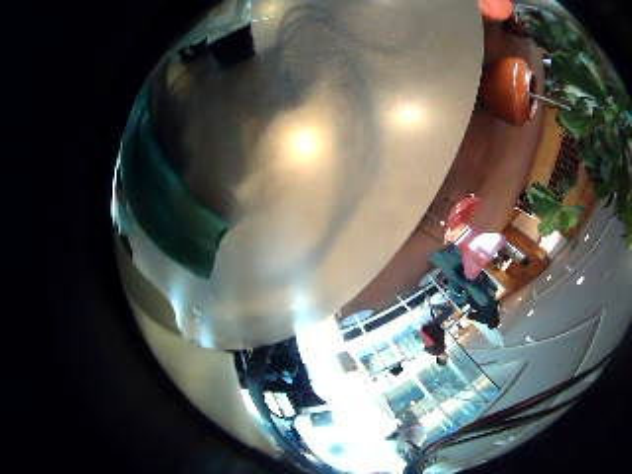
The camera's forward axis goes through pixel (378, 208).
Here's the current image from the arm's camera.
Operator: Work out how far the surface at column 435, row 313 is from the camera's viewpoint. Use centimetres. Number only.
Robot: 240.5
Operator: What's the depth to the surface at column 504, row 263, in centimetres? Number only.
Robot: 484.3
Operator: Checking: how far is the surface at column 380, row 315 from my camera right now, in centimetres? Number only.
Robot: 262.1
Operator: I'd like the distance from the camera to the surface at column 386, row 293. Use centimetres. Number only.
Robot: 221.0
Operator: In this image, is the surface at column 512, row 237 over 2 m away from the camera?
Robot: Yes
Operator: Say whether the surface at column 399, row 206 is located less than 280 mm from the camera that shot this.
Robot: Yes
